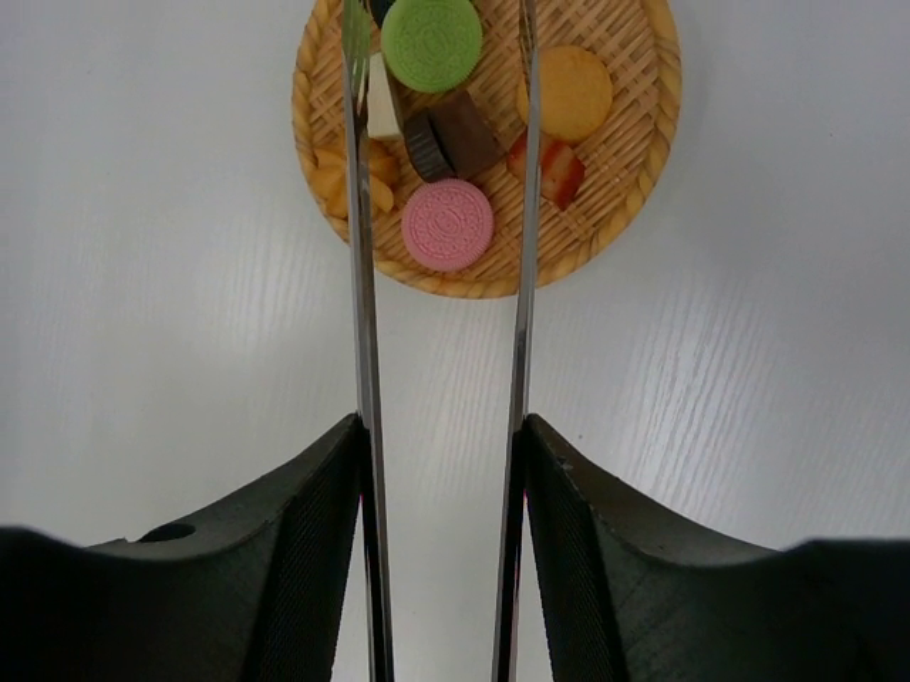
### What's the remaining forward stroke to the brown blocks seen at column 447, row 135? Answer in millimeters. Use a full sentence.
To be level with the brown blocks seen at column 447, row 135, the gripper must still advance 152 millimeters.

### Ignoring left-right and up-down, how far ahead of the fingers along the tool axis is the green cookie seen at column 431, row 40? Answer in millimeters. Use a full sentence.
Projected onto the approach axis, the distance from the fingertips to the green cookie seen at column 431, row 40 comes to 175 millimeters.

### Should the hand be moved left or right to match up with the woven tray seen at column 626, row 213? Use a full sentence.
To bring the tool in line with the woven tray seen at column 626, row 213, nudge it right.

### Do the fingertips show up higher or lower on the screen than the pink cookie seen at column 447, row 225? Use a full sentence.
The fingertips are lower in the photo.

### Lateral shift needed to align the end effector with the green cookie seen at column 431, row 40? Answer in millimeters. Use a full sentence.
In the left-right direction, the green cookie seen at column 431, row 40 is displaced from the claw by 6 millimeters to the left.

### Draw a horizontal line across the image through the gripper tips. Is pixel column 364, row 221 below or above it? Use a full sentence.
Pixel column 364, row 221 appears above the gripper tips in the image.

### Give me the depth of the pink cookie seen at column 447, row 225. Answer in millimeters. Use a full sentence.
The camera depth at the pink cookie seen at column 447, row 225 is 262 millimeters.

